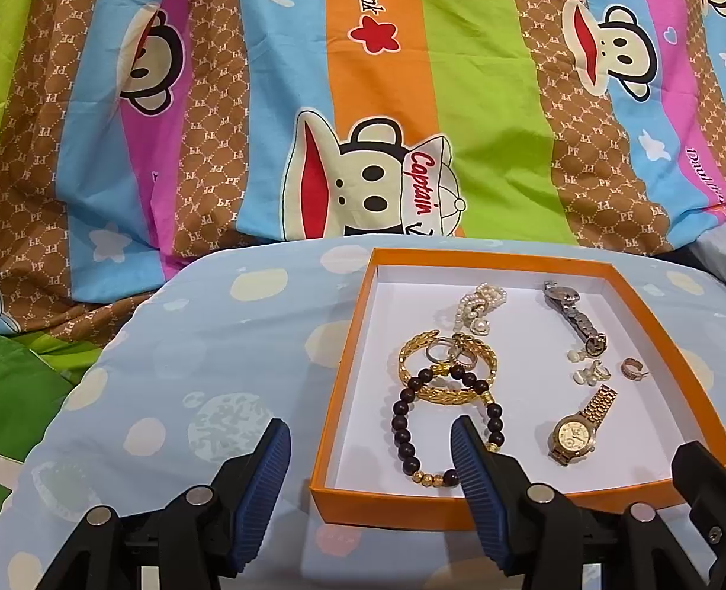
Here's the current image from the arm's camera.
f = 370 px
The real-world distance between point [208, 185] and point [192, 152] is approximately 2.9 inches.
As for point [208, 185] and point [420, 560], the farther away is point [208, 185].
Between point [530, 526] and point [420, 560], the distance is 3.1 inches.
Between point [313, 209] and point [530, 526], the one that lies farther from the camera is point [313, 209].
